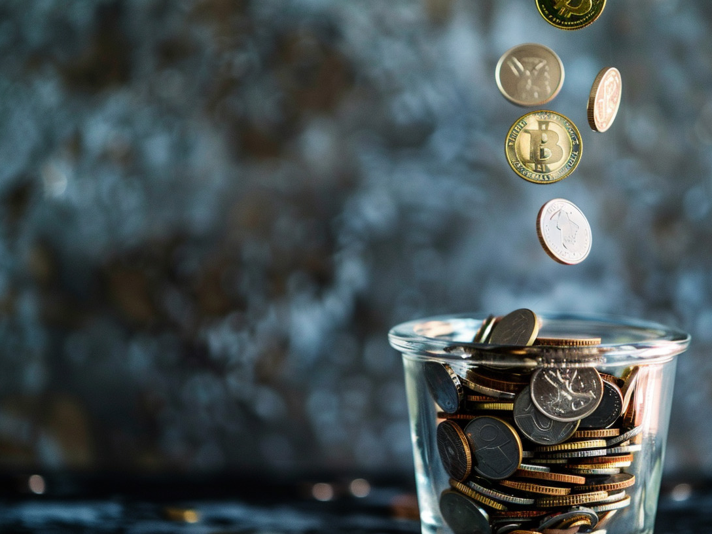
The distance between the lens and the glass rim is 15.6 inches.
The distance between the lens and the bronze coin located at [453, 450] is 16.1 inches.
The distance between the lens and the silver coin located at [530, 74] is 18.3 inches.
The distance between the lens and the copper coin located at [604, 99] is 17.4 inches.
